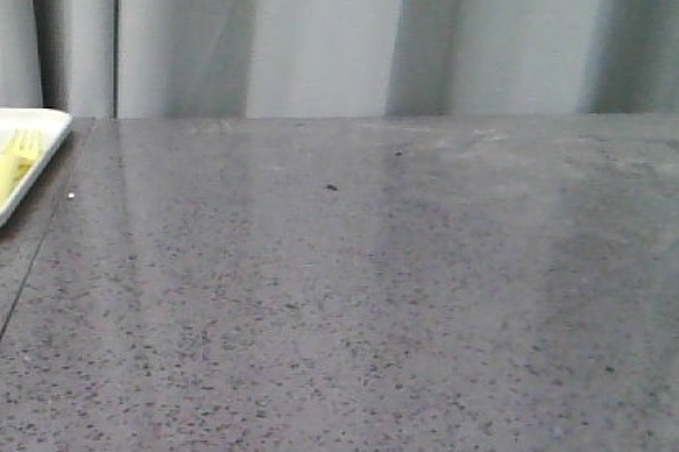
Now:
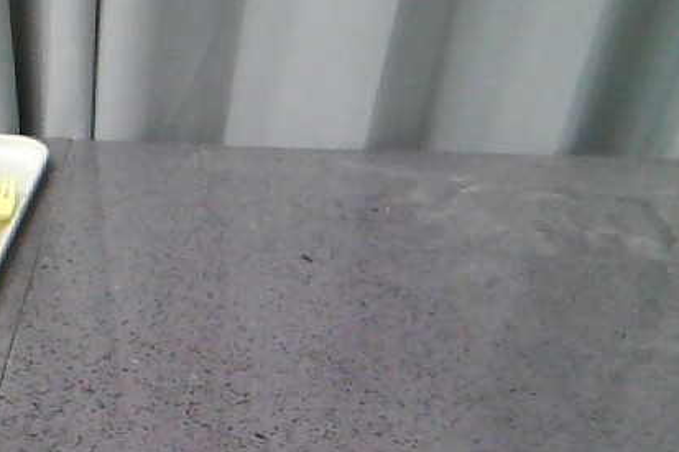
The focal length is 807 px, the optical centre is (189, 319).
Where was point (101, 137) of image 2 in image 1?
[123, 115]
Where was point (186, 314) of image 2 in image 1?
[212, 226]
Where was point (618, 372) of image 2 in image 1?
[661, 254]
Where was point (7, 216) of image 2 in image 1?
[32, 159]
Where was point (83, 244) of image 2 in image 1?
[107, 183]
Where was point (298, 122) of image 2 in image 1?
[317, 94]
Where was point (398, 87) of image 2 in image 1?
[414, 54]
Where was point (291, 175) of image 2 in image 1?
[313, 134]
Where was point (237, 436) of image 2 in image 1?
[267, 306]
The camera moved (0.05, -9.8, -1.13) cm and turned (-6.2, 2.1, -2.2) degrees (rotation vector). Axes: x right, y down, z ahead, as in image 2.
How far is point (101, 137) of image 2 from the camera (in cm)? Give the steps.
Match in image 1: (123, 115)
Lens distortion: small
With the camera's turn undone = (123, 115) rotated by (6.2, -2.1, 2.2) degrees = (100, 15)
Shift in y = 15 - 137 = -122 px
Pixels from centre = 15 - 319 = -304 px
Depth = (focal length * move down - pixels from centre * move ahead) / shift = (807 * (-9.8) - (-304) * (-1.13)) / (-122) = (-7908.6 - 343.52) / (-122) = -8252.12 / (-122) = 67.6 cm
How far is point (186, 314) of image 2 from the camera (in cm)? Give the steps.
Match in image 1: (212, 226)
Lens distortion: small
With the camera's turn undone = (212, 226) rotated by (6.2, -2.1, 2.2) degrees = (188, 137)
Shift in y = 137 - 314 = -177 px
Pixels from centre = 137 - 319 = -182 px
Depth = (focal length * move down - pixels from centre * move ahead) / shift = (807 * (-9.8) - (-182) * (-1.13)) / (-177) = (-7908.6 - 205.66) / (-177) = -8114.26 / (-177) = 45.8 cm
